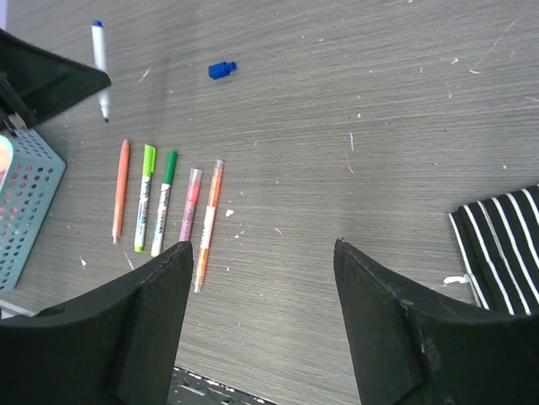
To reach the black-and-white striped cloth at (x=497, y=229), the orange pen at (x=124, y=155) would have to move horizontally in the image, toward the right.
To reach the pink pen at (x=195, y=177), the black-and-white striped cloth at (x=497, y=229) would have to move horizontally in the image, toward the left.
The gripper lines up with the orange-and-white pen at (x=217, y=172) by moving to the left.
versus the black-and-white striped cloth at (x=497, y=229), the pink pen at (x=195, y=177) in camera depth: farther
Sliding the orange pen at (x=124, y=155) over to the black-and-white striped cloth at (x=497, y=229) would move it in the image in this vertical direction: down.
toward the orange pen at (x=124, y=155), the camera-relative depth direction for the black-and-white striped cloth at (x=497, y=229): farther
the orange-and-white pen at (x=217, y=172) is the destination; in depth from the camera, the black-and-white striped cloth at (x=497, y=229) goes farther
